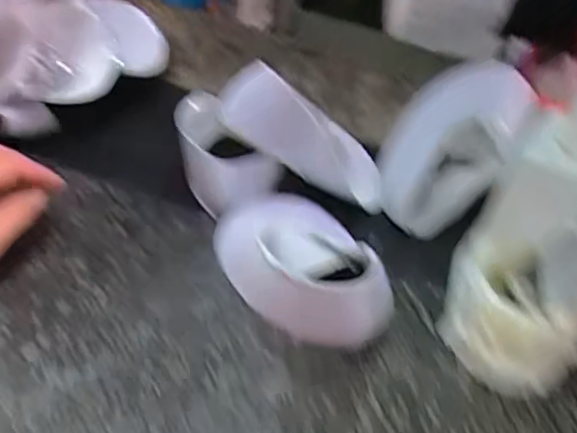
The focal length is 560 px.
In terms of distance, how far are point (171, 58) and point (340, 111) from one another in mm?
199

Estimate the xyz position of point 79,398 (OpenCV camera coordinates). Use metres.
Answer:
(-0.132, 0.115, 0.351)

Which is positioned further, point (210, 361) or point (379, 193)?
point (379, 193)

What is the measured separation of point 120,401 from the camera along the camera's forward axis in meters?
0.352

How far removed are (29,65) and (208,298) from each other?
286 millimetres

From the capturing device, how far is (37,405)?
346mm

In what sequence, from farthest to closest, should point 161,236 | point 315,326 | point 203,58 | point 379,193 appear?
1. point 203,58
2. point 379,193
3. point 161,236
4. point 315,326

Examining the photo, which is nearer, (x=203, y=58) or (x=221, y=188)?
(x=221, y=188)

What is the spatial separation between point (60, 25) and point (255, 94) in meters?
0.199

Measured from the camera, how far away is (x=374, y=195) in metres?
0.515

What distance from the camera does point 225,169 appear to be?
1.591ft

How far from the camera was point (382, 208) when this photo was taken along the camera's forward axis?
20.40 inches

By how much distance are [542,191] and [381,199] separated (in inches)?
5.82

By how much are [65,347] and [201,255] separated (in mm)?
123

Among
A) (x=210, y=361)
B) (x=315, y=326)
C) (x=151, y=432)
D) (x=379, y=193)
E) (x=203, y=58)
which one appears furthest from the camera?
(x=203, y=58)

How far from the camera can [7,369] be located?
1.193 feet

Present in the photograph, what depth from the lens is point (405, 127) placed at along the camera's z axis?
1.627ft

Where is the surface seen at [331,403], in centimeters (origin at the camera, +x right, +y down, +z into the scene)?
(2.8, 12.3, 36.5)

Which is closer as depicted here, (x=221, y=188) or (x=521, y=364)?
(x=521, y=364)

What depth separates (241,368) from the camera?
14.92 inches

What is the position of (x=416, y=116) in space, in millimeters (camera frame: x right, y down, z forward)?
(112, -88, 490)

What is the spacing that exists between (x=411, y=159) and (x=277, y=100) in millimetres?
132

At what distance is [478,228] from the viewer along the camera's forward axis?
444 millimetres
